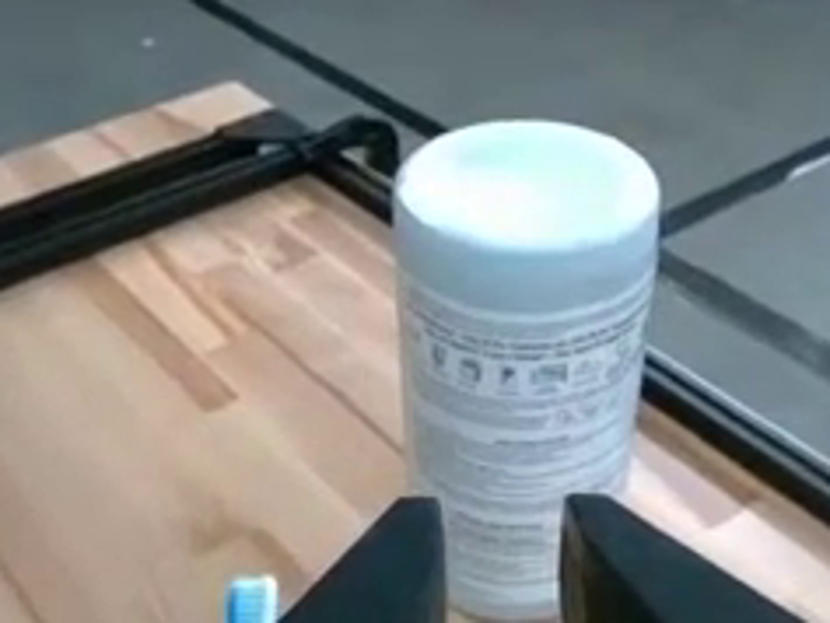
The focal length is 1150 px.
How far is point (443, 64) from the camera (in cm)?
304.2
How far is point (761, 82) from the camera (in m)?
2.929
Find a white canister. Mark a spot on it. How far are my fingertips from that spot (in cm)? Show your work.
Where the fingertips would meet: at (524, 555), depth ≈ 10.9 cm
White canister: at (523, 355), depth ≈ 44.5 cm
Forward = object depth - fingertip depth = 44.5 - 10.9 = 33.6 cm
Right of the fingertips ≈ 3.2 cm
Down from the fingertips ≈ -2.1 cm
Straight-line distance = √(forward² + right² + down²) = √(33.6² + 3.2² + (-2.1)²) = 33.8 cm
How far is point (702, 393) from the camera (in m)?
0.660
